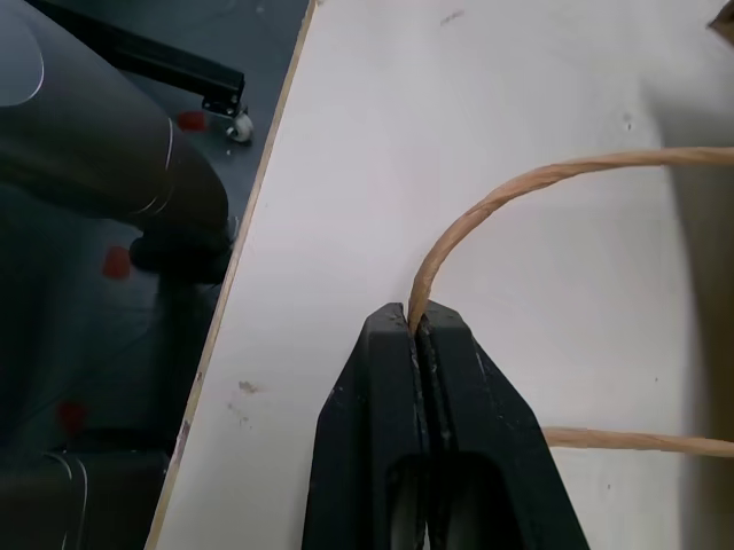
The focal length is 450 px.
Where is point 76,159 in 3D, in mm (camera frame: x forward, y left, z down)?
(265, 168, -68)

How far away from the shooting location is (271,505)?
0.097 metres

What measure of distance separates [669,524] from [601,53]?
14.5 cm

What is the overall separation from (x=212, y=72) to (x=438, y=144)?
0.750 meters

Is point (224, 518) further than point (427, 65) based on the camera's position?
No

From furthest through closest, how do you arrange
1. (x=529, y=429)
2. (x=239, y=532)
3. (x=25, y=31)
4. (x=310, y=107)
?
(x=25, y=31) → (x=310, y=107) → (x=239, y=532) → (x=529, y=429)

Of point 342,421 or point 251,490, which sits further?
point 251,490

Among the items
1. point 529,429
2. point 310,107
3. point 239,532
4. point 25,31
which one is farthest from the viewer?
point 25,31

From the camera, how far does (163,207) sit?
0.352m

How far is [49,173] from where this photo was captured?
0.262m

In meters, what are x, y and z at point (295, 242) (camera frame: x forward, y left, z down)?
(0.115, 0.017, -0.008)

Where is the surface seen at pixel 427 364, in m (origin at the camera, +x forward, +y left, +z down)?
(0.073, -0.011, 0.014)

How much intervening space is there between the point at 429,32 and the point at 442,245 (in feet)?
0.250

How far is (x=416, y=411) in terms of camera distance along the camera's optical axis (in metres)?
0.064

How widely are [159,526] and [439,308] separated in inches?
2.85

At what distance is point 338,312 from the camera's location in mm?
112

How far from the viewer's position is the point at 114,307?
2.613 feet

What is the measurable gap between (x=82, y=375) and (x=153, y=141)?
639 millimetres

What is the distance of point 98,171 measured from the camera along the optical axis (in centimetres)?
28.3

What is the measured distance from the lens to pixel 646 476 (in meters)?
0.105

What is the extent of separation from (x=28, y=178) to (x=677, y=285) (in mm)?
318

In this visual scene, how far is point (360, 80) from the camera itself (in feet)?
0.437

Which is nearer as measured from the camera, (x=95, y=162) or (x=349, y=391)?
(x=349, y=391)
